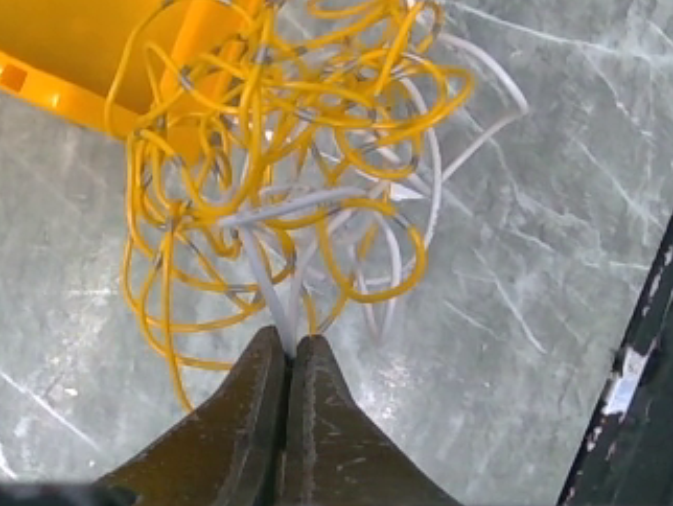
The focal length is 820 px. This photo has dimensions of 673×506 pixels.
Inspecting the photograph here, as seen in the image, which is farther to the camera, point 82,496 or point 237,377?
point 237,377

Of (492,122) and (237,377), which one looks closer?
(237,377)

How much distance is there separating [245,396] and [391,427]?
23.7cm

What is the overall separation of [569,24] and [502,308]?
12.2 centimetres

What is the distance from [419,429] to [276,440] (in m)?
0.247

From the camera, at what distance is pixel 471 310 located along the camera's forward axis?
0.340m

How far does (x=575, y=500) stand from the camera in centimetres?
34.6

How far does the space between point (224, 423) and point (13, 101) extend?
0.259 meters

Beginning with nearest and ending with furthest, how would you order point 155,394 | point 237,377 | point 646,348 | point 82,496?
1. point 82,496
2. point 237,377
3. point 155,394
4. point 646,348

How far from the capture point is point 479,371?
0.341 metres

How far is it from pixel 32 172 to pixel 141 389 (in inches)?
3.77

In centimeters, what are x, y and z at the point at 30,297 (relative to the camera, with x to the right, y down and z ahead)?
(-12.0, 1.8, 32.0)

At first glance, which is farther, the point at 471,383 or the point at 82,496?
the point at 471,383

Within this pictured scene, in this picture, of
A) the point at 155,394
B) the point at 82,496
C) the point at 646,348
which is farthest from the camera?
the point at 646,348

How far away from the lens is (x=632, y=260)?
13.69 inches

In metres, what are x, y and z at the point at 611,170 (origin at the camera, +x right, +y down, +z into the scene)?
(0.116, -0.035, 0.346)

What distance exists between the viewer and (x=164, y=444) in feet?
0.305

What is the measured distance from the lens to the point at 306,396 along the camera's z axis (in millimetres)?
109

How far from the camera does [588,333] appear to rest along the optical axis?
1.135 feet

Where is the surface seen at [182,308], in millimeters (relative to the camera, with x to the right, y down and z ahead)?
(-61, 22, 327)

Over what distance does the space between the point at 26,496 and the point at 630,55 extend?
0.353 metres

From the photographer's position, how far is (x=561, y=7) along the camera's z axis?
1.122 ft

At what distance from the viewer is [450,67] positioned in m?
0.329
